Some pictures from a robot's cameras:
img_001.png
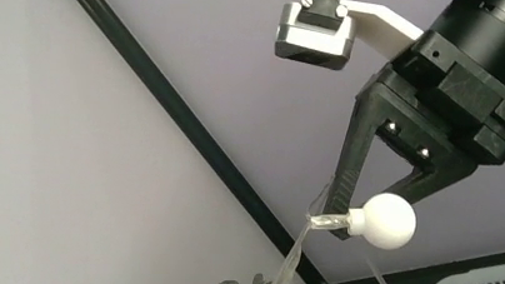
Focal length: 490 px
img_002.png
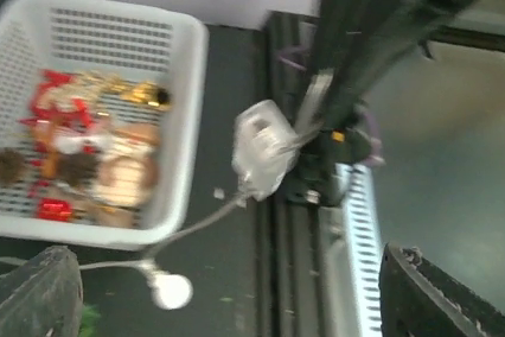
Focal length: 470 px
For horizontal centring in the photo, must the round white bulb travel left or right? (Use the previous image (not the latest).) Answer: left
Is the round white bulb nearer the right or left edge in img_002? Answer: left
